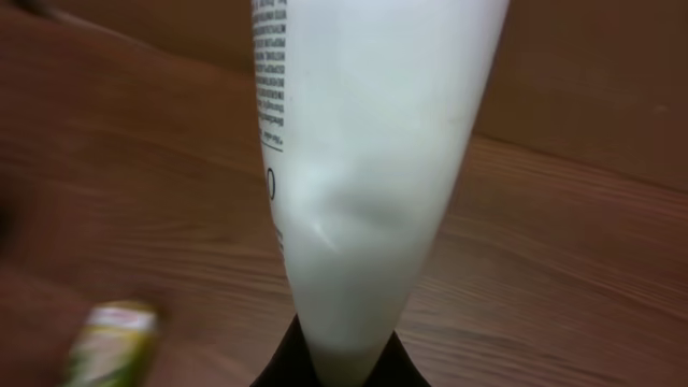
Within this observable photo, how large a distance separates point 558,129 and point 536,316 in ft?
0.757

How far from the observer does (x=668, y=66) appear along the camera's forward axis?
33.1cm

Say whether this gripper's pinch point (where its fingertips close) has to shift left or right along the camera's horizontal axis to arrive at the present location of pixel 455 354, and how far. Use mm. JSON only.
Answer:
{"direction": "right", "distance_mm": 120}

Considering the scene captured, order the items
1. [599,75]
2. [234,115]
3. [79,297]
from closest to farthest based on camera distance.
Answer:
1. [599,75]
2. [79,297]
3. [234,115]

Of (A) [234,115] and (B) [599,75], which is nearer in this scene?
(B) [599,75]

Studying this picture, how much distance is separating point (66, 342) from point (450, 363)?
412 millimetres

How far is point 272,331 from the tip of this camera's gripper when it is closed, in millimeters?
313

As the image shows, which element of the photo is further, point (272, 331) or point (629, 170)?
point (629, 170)

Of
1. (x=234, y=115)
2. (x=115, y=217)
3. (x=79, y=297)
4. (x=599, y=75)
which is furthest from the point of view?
(x=234, y=115)

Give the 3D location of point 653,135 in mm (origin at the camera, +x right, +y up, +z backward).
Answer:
(360, 65, -398)

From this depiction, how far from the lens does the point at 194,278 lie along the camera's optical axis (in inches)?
15.85

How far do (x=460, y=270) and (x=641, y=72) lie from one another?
27.1 cm

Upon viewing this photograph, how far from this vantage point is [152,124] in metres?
0.503

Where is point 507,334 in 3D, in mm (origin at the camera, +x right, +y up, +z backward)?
(179, -154, -372)

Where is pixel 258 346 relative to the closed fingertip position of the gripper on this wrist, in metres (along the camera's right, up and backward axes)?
(-0.088, -0.130, -0.275)

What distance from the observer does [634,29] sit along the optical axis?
313 mm

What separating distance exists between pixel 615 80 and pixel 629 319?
258mm

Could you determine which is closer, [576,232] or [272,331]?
[272,331]

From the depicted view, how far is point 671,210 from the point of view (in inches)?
17.00

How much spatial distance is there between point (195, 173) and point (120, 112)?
0.554 ft

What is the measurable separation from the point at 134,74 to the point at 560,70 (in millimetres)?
590

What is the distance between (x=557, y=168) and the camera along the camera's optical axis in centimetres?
46.1

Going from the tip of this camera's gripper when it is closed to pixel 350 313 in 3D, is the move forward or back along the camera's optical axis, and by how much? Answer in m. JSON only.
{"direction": "back", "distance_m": 0.027}

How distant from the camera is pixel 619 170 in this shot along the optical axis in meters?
0.455

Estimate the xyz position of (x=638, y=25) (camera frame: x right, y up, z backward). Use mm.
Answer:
(266, 149, -310)

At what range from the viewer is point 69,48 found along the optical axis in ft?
1.886

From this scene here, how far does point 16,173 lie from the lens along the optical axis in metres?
0.469
